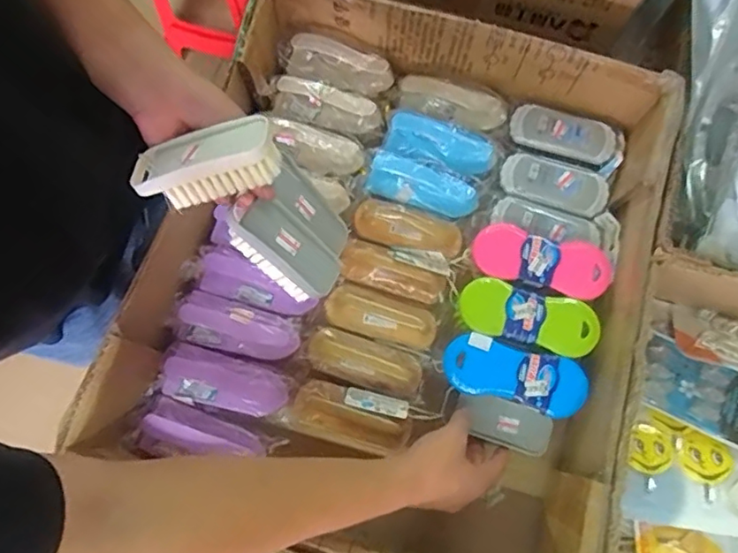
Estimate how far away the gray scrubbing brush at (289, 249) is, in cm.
53.2
